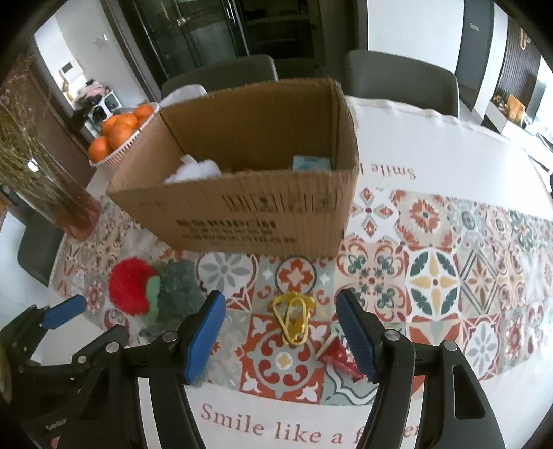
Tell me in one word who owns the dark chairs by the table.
Unknown
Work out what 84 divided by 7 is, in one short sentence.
84 divided by 7 is 12.
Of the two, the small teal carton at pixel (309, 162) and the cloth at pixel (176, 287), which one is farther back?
The small teal carton.
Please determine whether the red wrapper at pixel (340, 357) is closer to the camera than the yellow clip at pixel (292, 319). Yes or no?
Yes.
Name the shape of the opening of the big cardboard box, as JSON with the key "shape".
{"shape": "rectangular"}
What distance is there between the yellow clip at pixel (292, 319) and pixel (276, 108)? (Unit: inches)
Roughly 9.7 inches.
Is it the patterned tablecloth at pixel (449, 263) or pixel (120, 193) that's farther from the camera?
The patterned tablecloth at pixel (449, 263).
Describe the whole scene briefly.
A dining table with a patterned cover holds an open cardboard box, a basket of orange fruit and a few small items. Black robotic arms reach in from the bottom and left edges. Dark chairs stand around the table, with cabinets behind it.
